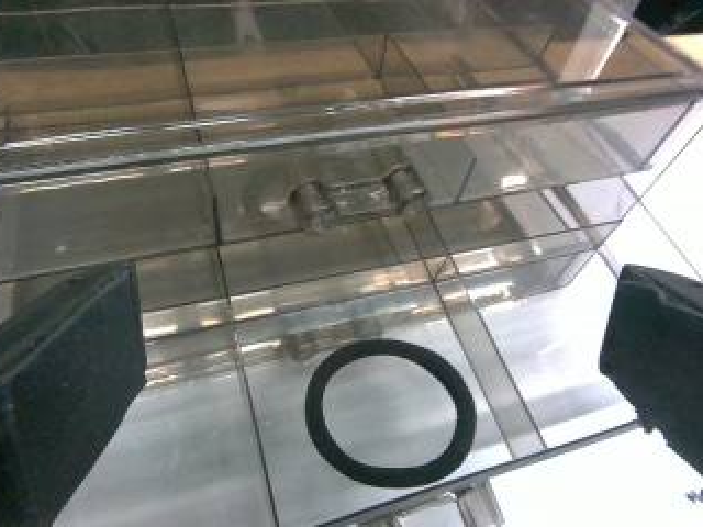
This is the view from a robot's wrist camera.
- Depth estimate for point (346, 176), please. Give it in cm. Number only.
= 12.1
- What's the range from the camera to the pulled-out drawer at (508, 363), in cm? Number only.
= 20.1
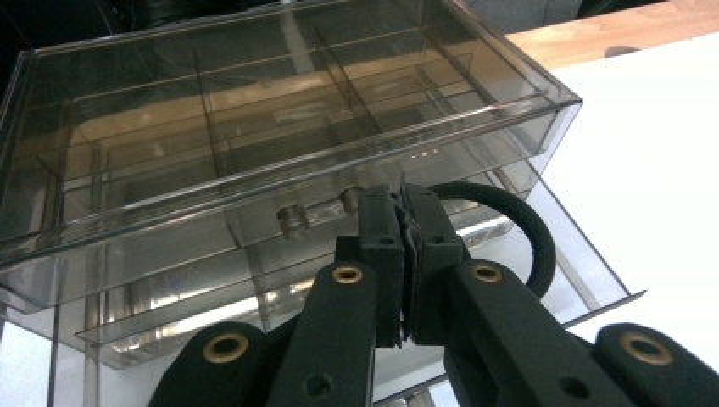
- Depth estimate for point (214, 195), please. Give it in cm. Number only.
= 12.7
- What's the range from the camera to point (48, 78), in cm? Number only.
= 18.4
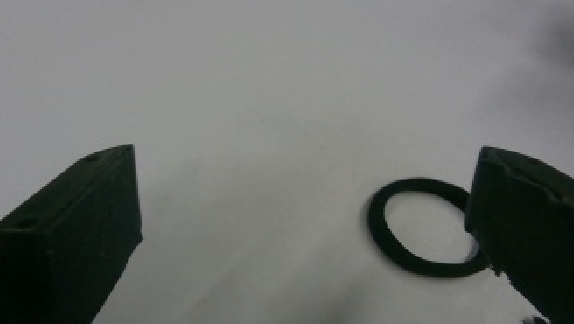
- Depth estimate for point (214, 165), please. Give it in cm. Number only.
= 16.1
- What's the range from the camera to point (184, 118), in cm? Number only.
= 17.4
